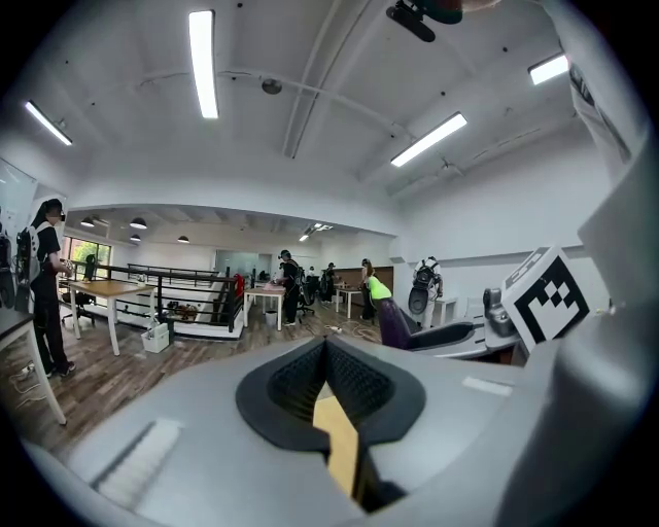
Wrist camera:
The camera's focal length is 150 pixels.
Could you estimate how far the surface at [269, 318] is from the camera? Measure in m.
3.24m
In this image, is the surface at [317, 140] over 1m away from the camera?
Yep
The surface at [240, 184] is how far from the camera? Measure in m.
2.49m
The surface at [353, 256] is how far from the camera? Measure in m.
6.03m
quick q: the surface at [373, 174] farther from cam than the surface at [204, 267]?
Nope
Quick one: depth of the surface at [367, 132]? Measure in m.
2.26m
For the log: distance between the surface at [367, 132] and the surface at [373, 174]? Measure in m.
0.96m
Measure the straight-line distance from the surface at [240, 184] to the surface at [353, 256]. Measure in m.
4.58m
